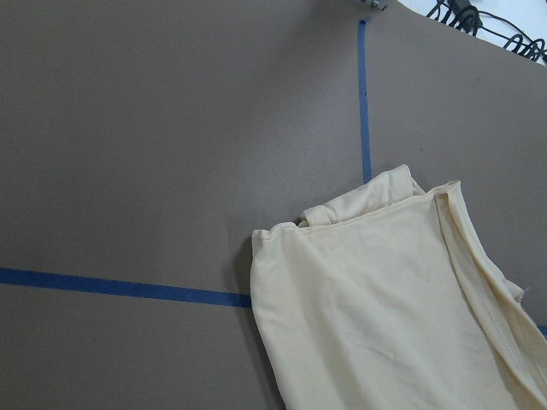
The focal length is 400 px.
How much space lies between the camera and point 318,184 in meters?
0.375

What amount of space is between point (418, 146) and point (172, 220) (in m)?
0.285

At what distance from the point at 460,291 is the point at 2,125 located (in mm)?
412

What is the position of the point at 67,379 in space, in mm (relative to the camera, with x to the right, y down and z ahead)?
(-131, 109, 251)

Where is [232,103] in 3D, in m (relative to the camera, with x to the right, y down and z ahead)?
(-0.038, -0.096, 0.368)

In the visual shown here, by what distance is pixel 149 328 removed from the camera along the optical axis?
0.278m

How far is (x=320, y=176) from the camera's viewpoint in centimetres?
37.9

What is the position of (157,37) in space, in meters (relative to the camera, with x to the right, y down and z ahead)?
(-0.106, -0.155, 0.362)

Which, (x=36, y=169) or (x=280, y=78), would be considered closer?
(x=36, y=169)

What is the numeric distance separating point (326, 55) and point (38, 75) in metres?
0.280

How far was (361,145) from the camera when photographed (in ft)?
1.349

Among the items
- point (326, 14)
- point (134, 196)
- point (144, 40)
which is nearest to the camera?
point (134, 196)

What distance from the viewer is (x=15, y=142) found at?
28.7cm

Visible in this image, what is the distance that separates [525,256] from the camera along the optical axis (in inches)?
17.53

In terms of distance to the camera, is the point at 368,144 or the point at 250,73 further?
the point at 368,144

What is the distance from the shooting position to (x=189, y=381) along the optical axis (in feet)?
0.906

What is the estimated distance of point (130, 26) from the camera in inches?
13.98

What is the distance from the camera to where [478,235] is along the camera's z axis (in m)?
0.430

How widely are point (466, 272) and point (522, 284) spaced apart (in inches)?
3.61

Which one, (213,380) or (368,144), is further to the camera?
(368,144)

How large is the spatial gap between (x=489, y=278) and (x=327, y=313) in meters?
0.192

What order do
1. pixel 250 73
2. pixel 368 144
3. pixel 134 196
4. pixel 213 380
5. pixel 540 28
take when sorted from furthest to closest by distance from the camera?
pixel 540 28
pixel 368 144
pixel 250 73
pixel 134 196
pixel 213 380

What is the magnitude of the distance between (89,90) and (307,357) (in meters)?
0.272
